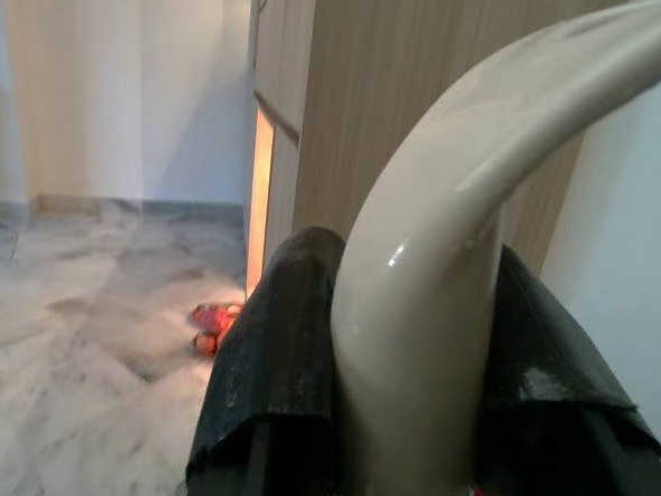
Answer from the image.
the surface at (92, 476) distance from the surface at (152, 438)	0.135 m
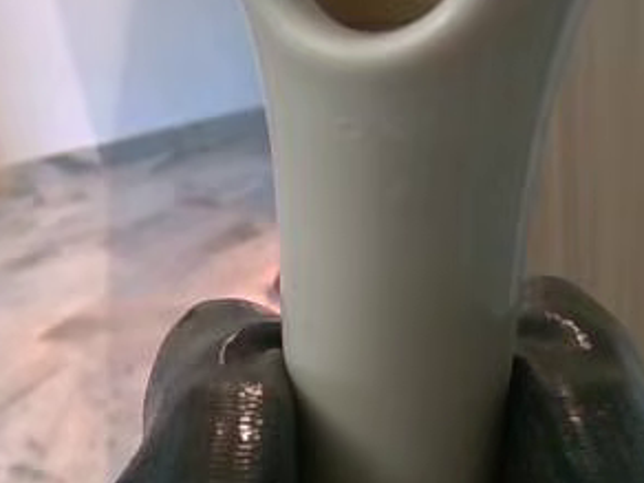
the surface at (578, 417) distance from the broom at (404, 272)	0.019 m
